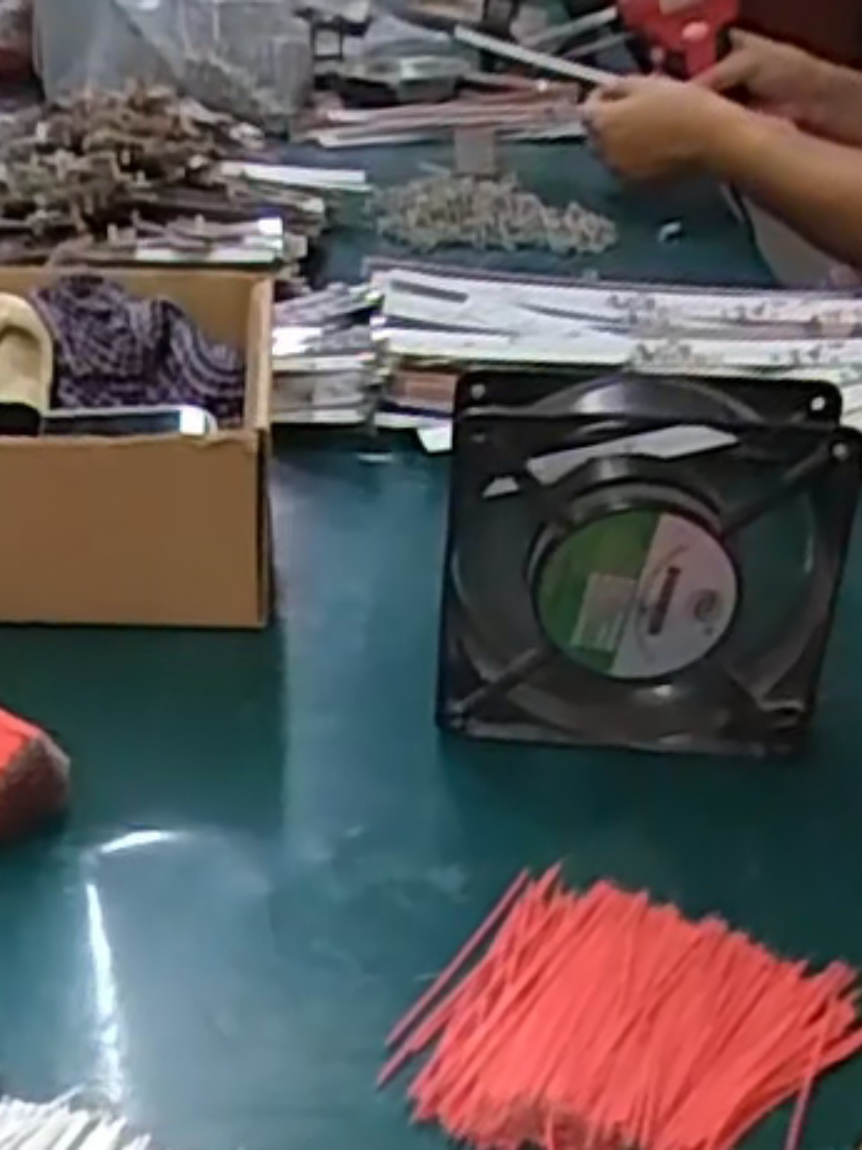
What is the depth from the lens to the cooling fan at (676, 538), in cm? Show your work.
Edges: (442, 556), (848, 556)
Physical size parallel to the image plane ≈ 13.1 cm
Size in the image = 848 − 442 = 406 px
Focal length ≈ 1500 px
Distance = focal length × physical size / size in the image = 1500 × 13.1 / 406 = 48.4 cm
